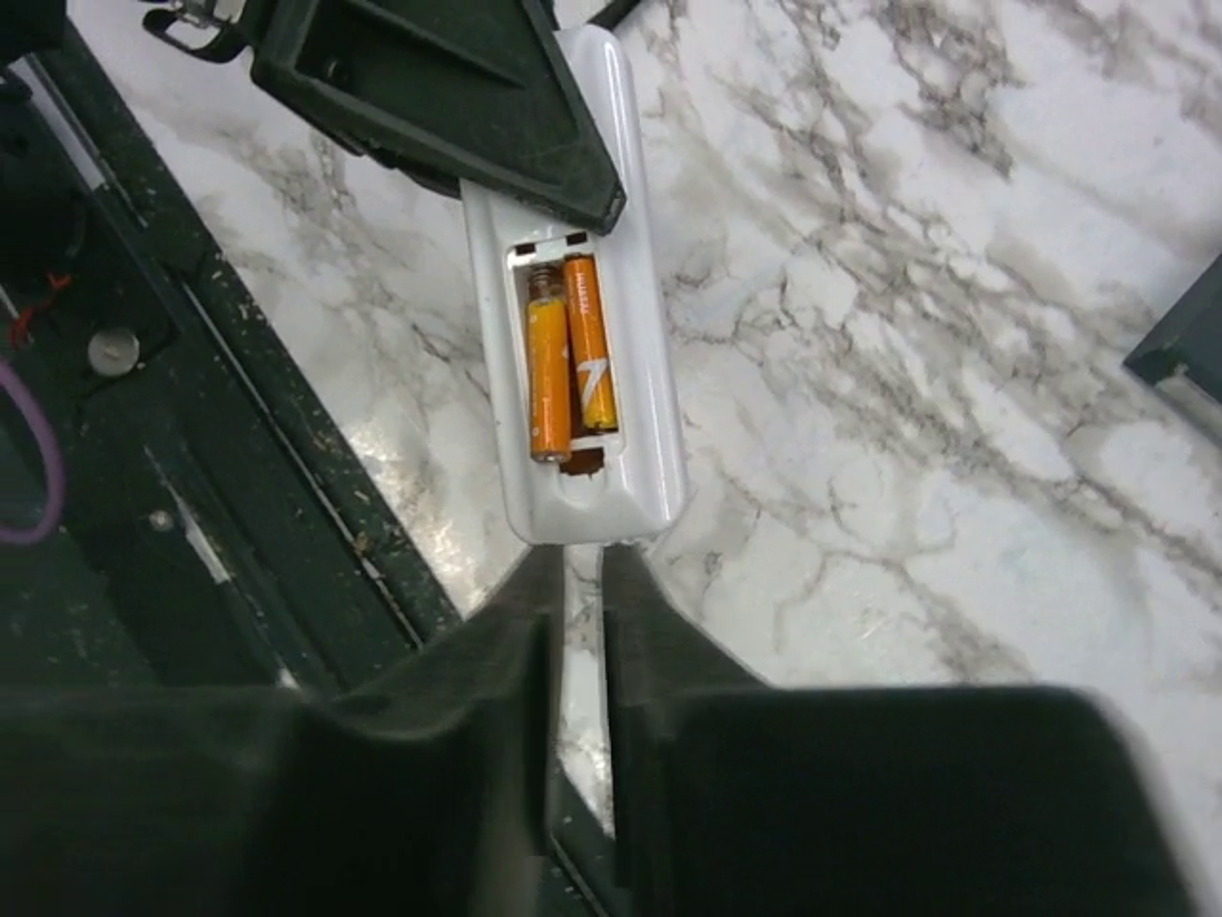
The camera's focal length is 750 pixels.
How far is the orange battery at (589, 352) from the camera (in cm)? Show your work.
Actual size ≈ 4.5 cm
Edges: (576, 256), (601, 430)
Apparent size = √((601 - 576)² + (430 - 256)²) = 176 px
Depth = focal length · actual size / apparent size = 750 · 4.5 / 176 = 19.2 cm
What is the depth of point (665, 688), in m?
0.077
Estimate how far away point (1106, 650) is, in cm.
36.9
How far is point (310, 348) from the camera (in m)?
0.418
